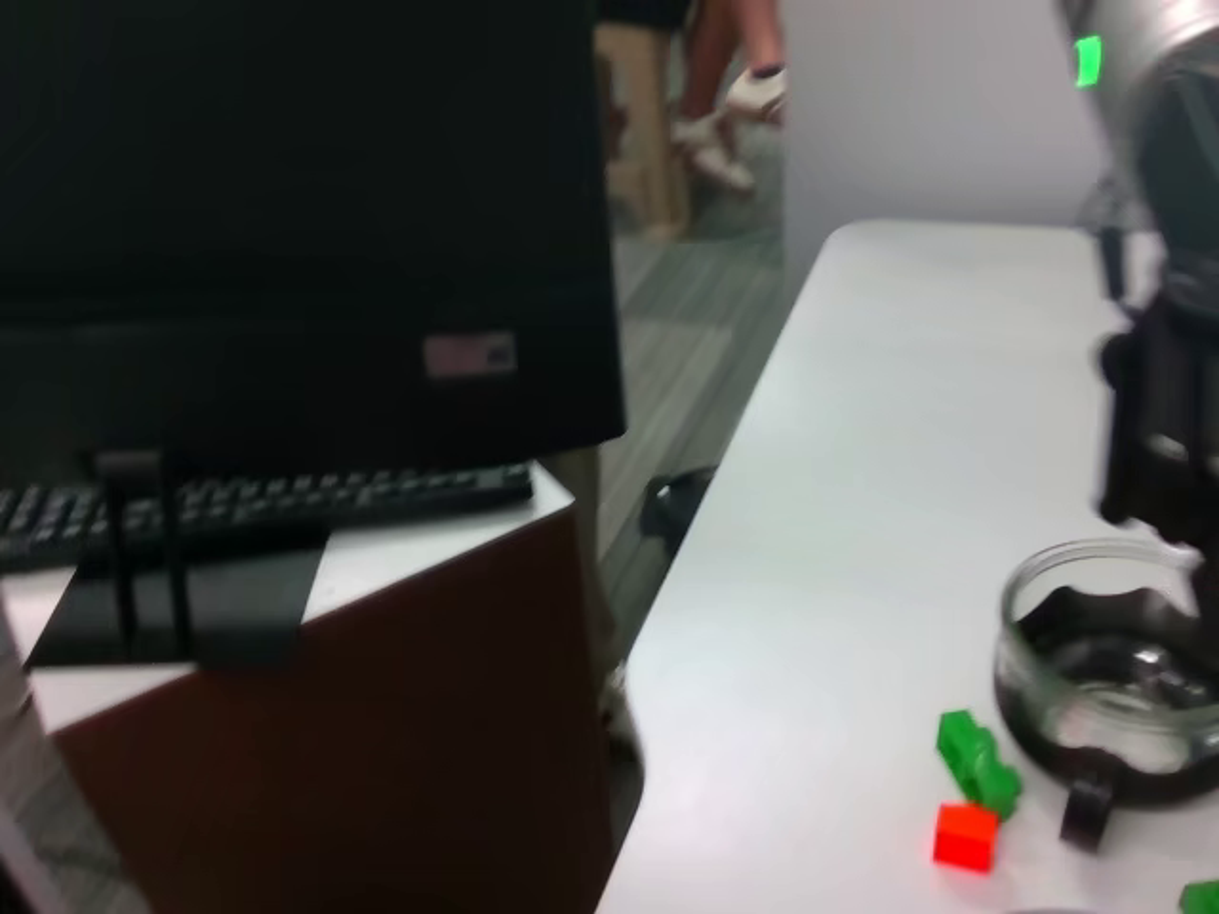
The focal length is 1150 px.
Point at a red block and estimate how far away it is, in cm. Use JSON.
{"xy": [966, 834], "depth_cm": 32.3}
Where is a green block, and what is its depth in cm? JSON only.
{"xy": [976, 760], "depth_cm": 34.4}
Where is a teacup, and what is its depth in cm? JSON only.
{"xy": [1122, 667], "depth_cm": 36.7}
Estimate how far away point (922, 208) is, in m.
0.733
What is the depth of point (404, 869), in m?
0.871
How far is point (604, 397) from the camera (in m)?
0.693
